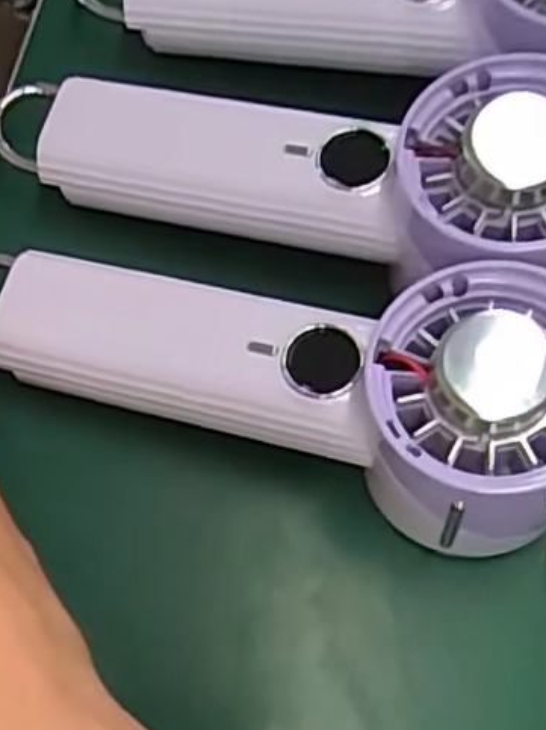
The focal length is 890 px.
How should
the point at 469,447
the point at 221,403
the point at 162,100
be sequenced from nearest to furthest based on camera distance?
the point at 469,447 → the point at 221,403 → the point at 162,100

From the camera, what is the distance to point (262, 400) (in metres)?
0.24

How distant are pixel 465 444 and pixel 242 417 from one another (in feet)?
0.20

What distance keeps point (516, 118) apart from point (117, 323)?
12.1 centimetres

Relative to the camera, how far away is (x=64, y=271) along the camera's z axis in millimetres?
273

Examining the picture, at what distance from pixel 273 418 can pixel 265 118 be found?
102 mm

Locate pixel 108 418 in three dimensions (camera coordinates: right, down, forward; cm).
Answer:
(-5.1, 1.7, 27.1)

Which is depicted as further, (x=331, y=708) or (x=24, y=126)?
(x=24, y=126)

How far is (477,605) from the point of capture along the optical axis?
26.6cm

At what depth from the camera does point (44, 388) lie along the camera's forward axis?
0.27m

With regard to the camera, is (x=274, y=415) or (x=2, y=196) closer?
(x=274, y=415)

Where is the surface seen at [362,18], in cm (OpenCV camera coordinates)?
(2.7, -10.8, 30.3)

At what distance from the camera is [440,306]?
241 millimetres

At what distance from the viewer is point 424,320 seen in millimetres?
240

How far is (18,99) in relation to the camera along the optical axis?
30.7cm

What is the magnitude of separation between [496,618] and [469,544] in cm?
3.3

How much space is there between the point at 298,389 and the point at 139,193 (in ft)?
0.29

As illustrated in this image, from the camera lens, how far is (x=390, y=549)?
0.876 feet

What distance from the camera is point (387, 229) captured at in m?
0.27

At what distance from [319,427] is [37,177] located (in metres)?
0.13

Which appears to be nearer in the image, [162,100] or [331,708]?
[331,708]

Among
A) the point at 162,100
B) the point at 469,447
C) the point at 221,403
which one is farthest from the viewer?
the point at 162,100

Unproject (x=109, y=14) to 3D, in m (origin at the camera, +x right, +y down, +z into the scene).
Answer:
(-0.057, -0.118, 0.322)
